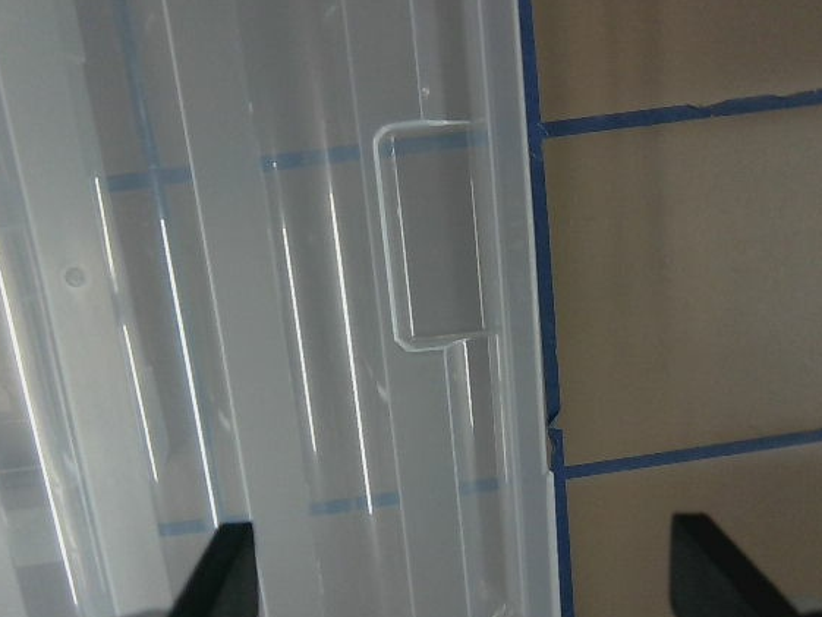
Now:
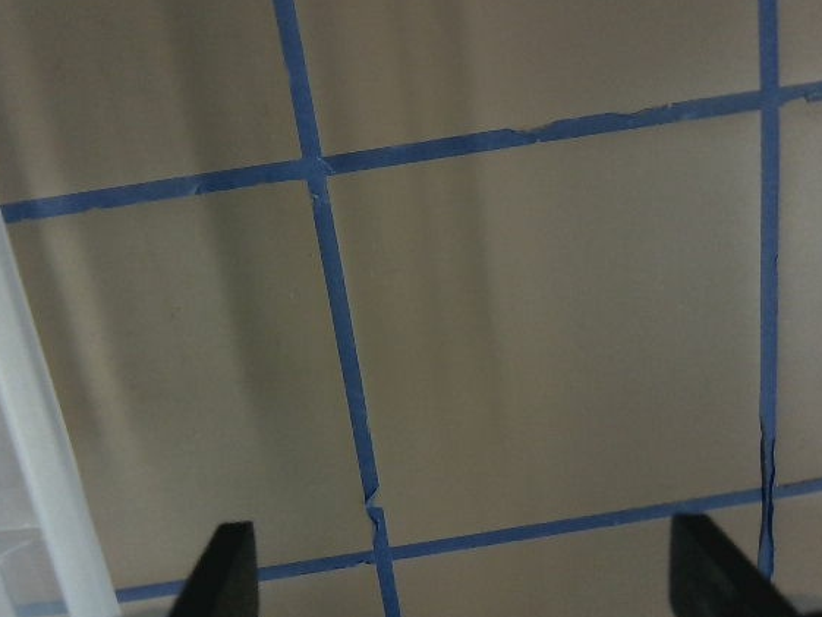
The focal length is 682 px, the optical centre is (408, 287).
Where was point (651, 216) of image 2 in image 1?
[797, 180]
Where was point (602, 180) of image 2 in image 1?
[760, 150]
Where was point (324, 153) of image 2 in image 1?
[542, 119]
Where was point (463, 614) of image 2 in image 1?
[621, 532]
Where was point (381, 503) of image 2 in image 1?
[561, 425]
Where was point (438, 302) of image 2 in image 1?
[623, 248]
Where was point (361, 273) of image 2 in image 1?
[562, 221]
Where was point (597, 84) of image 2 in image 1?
[760, 71]
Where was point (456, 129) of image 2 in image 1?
[648, 104]
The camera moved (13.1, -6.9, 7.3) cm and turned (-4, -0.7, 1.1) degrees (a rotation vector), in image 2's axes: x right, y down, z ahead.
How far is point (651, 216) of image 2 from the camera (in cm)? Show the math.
In image 1: (797, 180)
Lens distortion: small
Without the rotation = (797, 180) rotated by (4, 0.7, -1.1) degrees = (811, 122)
Disparity in x = 811 - 651 = 160 px
Pixels from centre = 811 - 408 = 403 px
Depth = (focal length * move right - pixels from centre * move ahead) / disparity = (682 * 13.1 - 403 * 7.3) / 160 = (8934.2 - 2941.9) / 160 = 5992.3 / 160 = 37.5 cm
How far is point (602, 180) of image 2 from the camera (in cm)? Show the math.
In image 1: (760, 150)
Lens distortion: small
Without the rotation = (760, 150) rotated by (4, 0.7, -1.1) degrees = (774, 92)
Disparity in x = 774 - 602 = 172 px
Pixels from centre = 774 - 408 = 366 px
Depth = (focal length * move right - pixels from centre * move ahead) / disparity = (682 * 13.1 - 366 * 7.3) / 172 = (8934.2 - 2671.8) / 172 = 6262.4 / 172 = 36.4 cm
